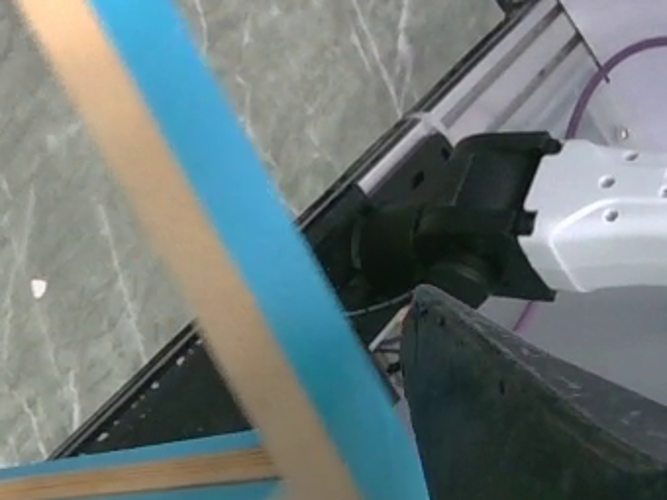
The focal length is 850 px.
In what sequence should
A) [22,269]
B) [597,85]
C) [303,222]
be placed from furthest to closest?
[597,85]
[303,222]
[22,269]

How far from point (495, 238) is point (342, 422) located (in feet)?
1.004

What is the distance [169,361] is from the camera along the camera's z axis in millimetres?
482

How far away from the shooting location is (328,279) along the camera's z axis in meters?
0.544

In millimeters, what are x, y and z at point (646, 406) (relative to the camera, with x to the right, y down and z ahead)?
(33, 17, 100)

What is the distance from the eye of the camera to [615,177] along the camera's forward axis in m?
0.425

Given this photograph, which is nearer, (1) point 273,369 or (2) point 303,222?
(1) point 273,369

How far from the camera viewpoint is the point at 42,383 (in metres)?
0.433

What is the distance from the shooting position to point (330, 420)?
0.143m

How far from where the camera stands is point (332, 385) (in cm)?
14.5

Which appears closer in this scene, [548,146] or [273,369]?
[273,369]

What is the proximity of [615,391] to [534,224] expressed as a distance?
1.090 feet

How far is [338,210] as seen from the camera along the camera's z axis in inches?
22.04

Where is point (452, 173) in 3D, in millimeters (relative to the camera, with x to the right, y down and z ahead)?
(63, -42, 480)

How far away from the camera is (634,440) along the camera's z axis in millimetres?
88

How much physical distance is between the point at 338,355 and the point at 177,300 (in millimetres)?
351

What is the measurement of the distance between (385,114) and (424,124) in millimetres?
33

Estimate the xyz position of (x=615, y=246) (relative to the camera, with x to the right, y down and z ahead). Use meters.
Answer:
(0.125, -0.003, 0.413)

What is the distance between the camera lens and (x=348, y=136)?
576mm

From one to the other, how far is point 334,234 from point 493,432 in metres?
0.441

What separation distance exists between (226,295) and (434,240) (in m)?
0.334

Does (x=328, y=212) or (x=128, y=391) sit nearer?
(x=128, y=391)

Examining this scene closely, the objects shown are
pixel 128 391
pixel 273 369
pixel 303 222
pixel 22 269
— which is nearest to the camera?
pixel 273 369
